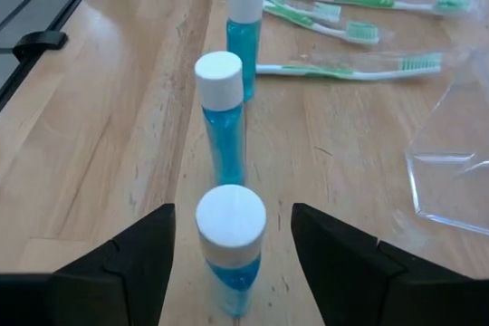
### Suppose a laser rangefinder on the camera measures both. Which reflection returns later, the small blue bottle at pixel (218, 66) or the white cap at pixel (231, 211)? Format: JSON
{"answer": "the small blue bottle"}

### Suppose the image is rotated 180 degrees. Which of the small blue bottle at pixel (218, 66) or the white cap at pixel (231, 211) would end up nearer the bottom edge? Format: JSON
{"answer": "the small blue bottle"}

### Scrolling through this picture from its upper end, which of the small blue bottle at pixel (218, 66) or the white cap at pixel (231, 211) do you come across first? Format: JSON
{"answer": "the small blue bottle"}

